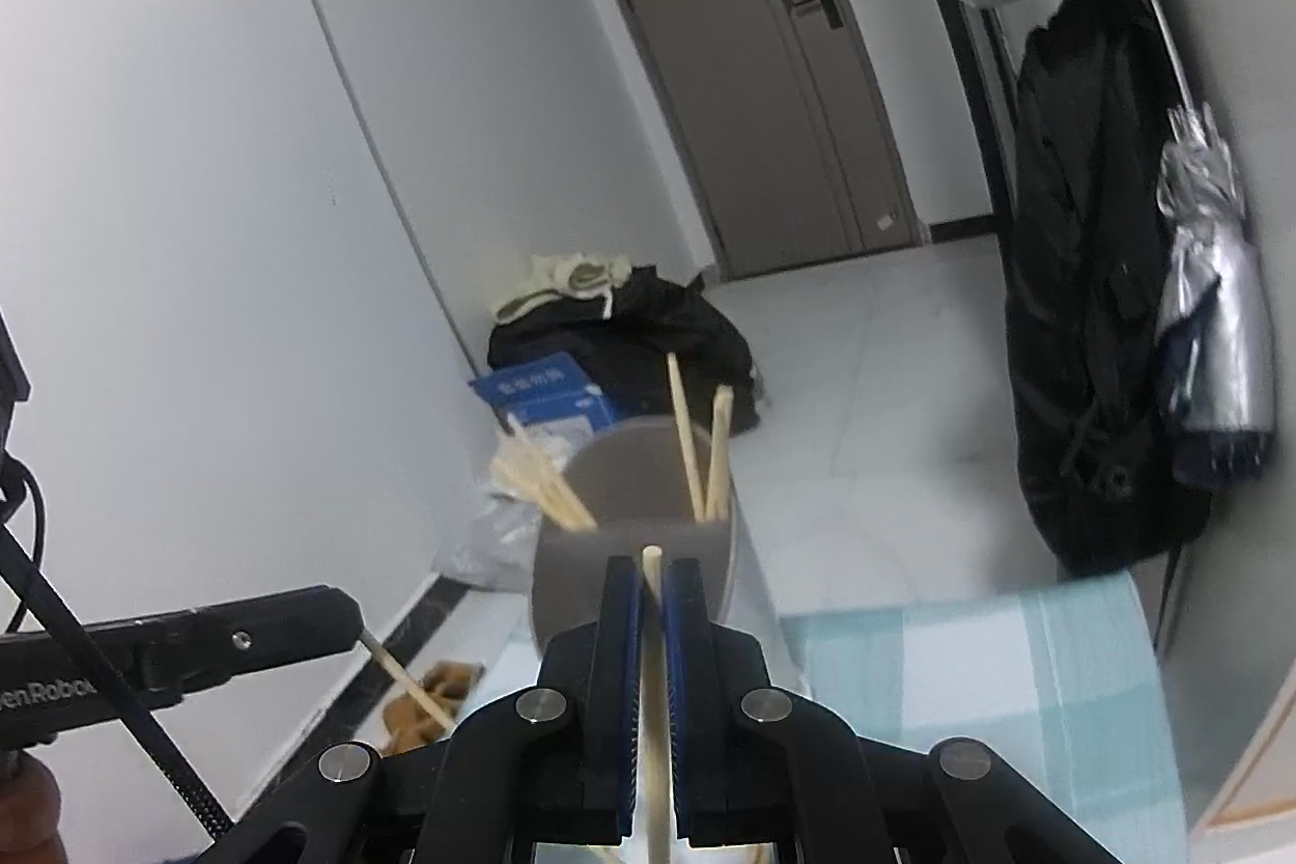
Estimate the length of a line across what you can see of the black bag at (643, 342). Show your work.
Actual span ≈ 51.7 cm
Opposite edges: (538, 307), (753, 379)
Apparent span = √((753 - 538)² + (379 - 307)²) = 227 px
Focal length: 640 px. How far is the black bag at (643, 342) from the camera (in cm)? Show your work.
Depth = focal length · actual span / apparent span = 640 · 51.7 / 227 = 145.8 cm
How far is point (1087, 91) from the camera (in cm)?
29.5
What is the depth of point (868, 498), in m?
1.139
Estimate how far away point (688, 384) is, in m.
1.420
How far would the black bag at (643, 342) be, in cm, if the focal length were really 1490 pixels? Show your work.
Depth = focal length · actual span / apparent span = 1490 · 51.7 / 227 = 339.4 cm
